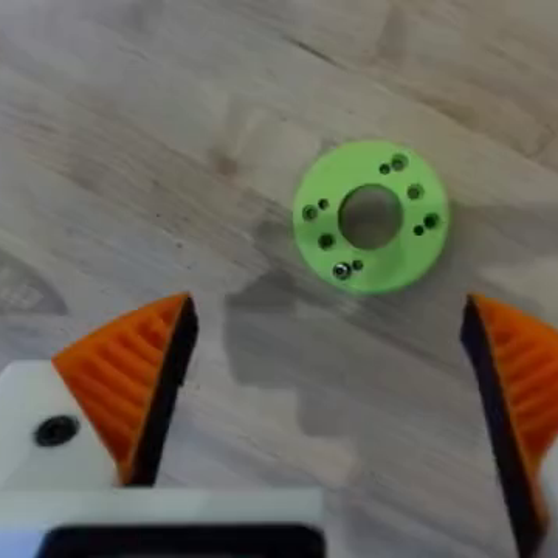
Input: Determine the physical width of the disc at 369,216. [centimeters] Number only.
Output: 9.0
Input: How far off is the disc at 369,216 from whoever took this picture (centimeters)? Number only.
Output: 34.1
